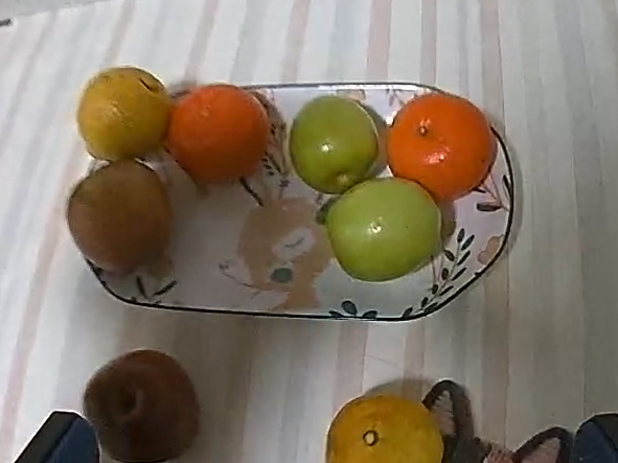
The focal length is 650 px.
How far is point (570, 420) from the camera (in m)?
0.33
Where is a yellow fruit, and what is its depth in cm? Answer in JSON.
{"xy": [386, 440], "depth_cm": 28.8}
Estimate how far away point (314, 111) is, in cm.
37.8
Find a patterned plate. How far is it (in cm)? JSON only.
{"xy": [252, 252], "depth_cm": 39.8}
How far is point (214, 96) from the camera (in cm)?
39.0
